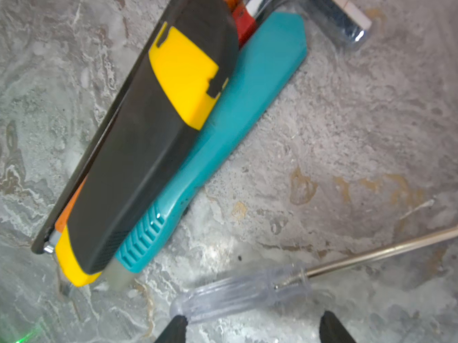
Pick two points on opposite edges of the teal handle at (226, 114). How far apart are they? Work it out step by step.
Physical span ≈ 14.1 cm
Endpoints: (118, 260), (300, 17)
Span in pixels = √((300 − 118)² + (260 − 17)²) = 304 px
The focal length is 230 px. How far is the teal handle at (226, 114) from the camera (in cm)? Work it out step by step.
Distance from the camera = focal length × physical span ÷ span in pixels = 230 × 14.1 ÷ 304 = 10.7 cm
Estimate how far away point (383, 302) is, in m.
0.11
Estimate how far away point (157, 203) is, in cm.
11.4
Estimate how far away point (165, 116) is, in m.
0.09
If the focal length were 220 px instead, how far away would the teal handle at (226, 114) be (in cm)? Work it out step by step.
Distance from the camera = focal length × physical span ÷ span in pixels = 220 × 14.1 ÷ 304 = 10.2 cm
